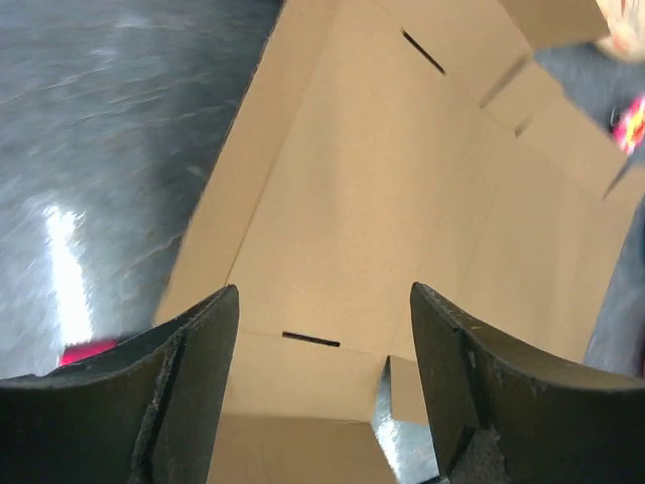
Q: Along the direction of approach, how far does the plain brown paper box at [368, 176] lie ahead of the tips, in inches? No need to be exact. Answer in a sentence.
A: The plain brown paper box at [368, 176] lies ahead of the gripper tips, along the gripper axis, by 7 in.
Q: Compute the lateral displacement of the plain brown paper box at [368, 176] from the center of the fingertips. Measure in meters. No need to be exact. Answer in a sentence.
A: The lateral shift required before the jaws line up with the plain brown paper box at [368, 176] is 0.04 m right.
